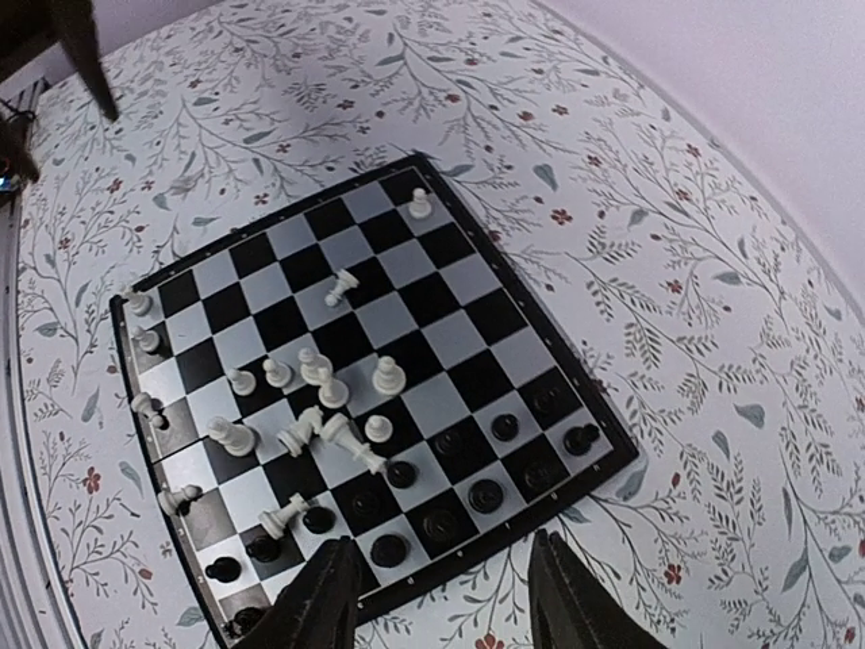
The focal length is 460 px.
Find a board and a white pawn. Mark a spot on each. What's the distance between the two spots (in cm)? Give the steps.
Board: pixel (439, 303), depth ≈ 30.0 cm
White pawn: pixel (388, 377), depth ≈ 26.5 cm
Difference in the image plane ≈ 5.4 cm
Depth difference = 30.0 - 26.5 = 3.5 cm
Total distance = √(difference in the image plane² + depth difference²) = √(5.4² + 3.5²) = 6.4 cm
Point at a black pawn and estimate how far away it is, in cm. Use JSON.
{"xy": [223, 568], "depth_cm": 22.0}
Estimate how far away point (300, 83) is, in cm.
43.2
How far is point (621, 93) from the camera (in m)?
0.44
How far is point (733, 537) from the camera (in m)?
0.25
